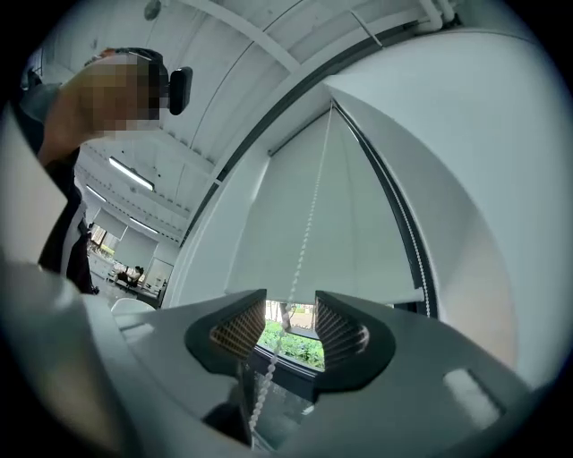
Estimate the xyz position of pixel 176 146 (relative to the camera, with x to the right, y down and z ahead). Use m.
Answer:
(-1.461, -1.050, 1.268)

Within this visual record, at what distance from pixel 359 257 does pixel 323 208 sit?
18.4 centimetres

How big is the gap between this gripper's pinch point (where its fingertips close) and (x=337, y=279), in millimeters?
198

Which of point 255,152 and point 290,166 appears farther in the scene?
point 255,152

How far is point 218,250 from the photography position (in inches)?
24.50

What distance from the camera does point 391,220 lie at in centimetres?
23.8

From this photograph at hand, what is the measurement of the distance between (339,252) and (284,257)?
0.18 m

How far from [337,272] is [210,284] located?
1.851 ft

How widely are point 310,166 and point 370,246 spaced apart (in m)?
0.45

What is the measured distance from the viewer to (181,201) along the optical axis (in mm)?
2380

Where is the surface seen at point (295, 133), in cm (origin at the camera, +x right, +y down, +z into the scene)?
(3.2, -75.4, 95.1)

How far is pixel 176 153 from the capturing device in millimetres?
1276

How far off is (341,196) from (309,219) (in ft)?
0.39

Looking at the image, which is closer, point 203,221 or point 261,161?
point 261,161

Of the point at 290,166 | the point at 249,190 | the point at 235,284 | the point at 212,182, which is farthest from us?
the point at 212,182

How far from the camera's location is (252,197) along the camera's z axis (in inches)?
34.84

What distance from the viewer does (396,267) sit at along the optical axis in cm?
19.7

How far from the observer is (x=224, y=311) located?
5.6 cm

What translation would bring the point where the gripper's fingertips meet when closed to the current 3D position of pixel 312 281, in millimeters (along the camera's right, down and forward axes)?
(57, 74, 200)

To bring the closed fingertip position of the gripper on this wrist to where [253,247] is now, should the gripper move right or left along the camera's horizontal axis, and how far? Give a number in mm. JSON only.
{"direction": "left", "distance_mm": 155}

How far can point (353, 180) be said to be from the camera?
35.9cm

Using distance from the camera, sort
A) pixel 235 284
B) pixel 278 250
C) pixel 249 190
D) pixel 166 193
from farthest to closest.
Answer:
1. pixel 166 193
2. pixel 249 190
3. pixel 235 284
4. pixel 278 250

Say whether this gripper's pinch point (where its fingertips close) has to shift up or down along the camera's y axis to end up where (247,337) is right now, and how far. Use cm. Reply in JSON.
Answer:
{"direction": "down", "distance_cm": 1.9}

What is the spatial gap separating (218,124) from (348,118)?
4.491 feet

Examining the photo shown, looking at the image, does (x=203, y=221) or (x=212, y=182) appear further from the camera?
(x=212, y=182)

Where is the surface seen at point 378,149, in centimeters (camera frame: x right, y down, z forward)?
(26.2, -23.6, 33.2)

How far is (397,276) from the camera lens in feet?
0.62
